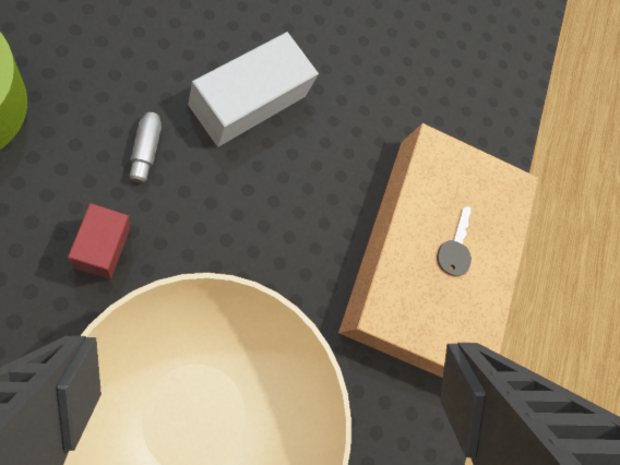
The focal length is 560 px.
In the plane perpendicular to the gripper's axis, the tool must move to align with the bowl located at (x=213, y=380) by 1.6 inches left and 6.0 inches down.
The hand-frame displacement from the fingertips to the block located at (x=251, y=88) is 0.7 inches left, 1.3 inches up and 12.1 inches forward.
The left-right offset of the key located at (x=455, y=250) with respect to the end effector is 5.2 inches right.
